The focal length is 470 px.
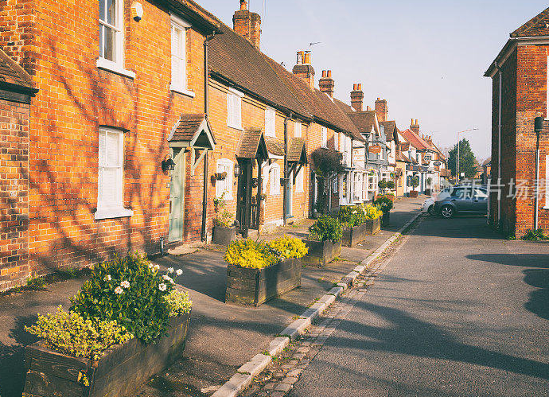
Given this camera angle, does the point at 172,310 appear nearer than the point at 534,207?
Yes

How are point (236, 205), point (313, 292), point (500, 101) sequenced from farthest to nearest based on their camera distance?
point (500, 101) > point (236, 205) > point (313, 292)

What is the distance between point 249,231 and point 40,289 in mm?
9354

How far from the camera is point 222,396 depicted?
4.49 m

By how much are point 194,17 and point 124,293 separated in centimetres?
985

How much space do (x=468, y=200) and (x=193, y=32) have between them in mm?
22554

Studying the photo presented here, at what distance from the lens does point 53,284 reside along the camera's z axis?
26.4 feet

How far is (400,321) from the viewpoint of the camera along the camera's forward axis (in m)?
7.28

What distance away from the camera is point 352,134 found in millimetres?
35122

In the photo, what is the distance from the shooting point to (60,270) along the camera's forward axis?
8496 mm

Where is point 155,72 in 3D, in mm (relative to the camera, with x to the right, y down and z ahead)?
(-2838, -3006, 11161)

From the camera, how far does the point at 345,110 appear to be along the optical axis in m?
43.8

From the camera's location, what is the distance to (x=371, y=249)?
49.5ft

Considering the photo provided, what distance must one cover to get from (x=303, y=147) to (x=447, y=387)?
58.4 ft

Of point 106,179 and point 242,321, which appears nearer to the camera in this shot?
point 242,321

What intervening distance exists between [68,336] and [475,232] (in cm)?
1968

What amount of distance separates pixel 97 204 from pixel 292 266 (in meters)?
4.14

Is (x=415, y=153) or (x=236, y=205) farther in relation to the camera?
(x=415, y=153)

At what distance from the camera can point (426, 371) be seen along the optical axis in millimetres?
5251

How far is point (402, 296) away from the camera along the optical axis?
355 inches

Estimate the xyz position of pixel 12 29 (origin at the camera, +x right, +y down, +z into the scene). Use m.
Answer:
(-4.39, -2.84, 7.88)

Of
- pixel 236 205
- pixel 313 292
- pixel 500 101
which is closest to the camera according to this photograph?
pixel 313 292

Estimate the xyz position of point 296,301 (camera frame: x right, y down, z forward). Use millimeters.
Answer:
(390, 1829, 8282)
